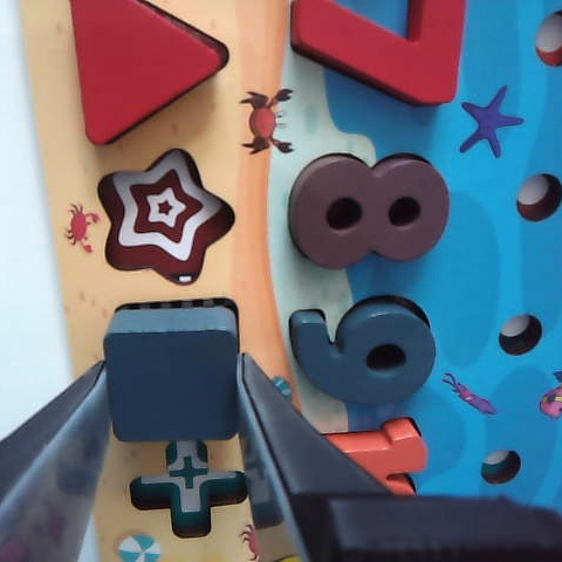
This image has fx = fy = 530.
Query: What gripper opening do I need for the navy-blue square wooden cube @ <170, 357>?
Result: ~2.8 cm.
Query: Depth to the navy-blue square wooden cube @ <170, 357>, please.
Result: ~11.4 cm.
